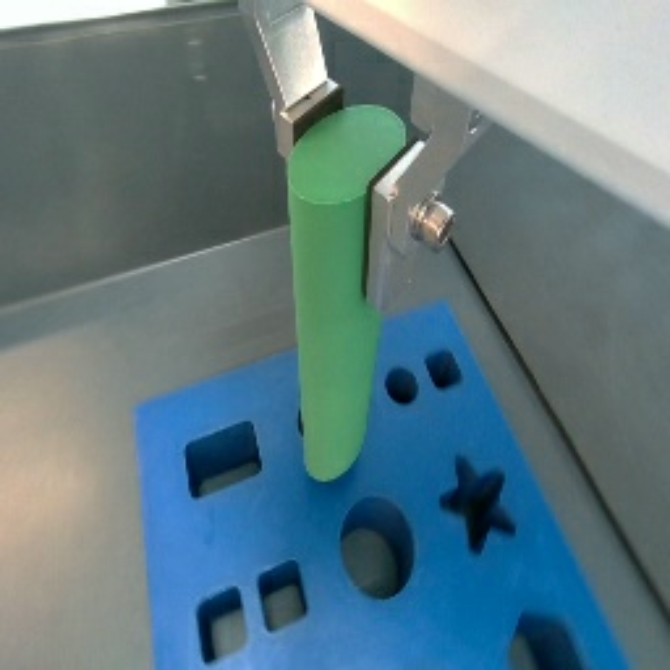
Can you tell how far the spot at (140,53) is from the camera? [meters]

Roughly 0.298 m from the viewpoint.

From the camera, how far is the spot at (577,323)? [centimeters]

Close to 32.3 cm.

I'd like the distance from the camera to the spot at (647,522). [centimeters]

Estimated at 27.8 cm.

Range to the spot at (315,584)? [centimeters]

The camera is 21.9 cm from the spot at (315,584).

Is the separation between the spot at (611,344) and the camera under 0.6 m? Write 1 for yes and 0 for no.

1

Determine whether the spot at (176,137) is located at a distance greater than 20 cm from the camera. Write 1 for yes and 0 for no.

1

